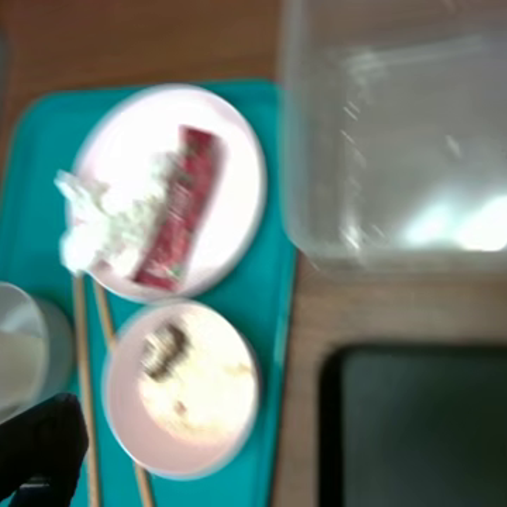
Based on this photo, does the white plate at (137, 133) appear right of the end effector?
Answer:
no
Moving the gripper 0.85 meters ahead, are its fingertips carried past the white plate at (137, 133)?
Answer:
yes
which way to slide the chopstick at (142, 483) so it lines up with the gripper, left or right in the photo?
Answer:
right
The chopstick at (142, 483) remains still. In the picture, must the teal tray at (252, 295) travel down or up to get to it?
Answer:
down
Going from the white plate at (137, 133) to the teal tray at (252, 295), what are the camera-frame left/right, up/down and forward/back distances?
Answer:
right by 0.11 meters, down by 0.14 meters, back by 0.05 meters
